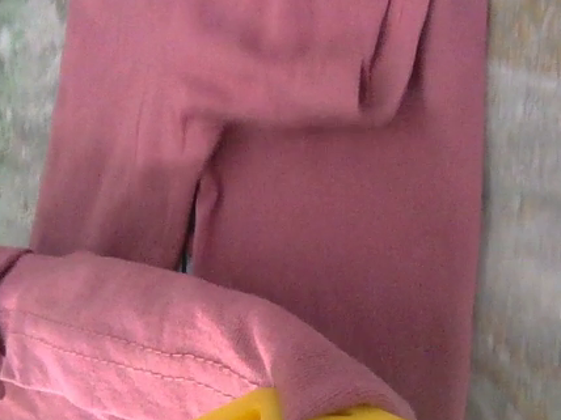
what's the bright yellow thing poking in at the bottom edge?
that looks like the tips of the gripper.

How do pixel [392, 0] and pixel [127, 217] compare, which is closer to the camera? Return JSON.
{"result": "pixel [392, 0]"}

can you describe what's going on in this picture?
a close-up view shows some dusty pink fabric, partly folded over itself, lying on a mottled pale surface. yellow gripper tips are at the bottom edge, right by a raised fold of the cloth.

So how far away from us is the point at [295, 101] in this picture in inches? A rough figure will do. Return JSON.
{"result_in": 7}

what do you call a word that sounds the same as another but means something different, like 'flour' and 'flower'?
that's called a homophone.

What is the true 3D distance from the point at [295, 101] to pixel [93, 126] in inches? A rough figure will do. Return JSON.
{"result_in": 4}

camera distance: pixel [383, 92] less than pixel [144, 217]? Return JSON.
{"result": true}

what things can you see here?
there's a pink piece of clothing or cloth, a mottled light surface under it, and some yellow gripper tips.

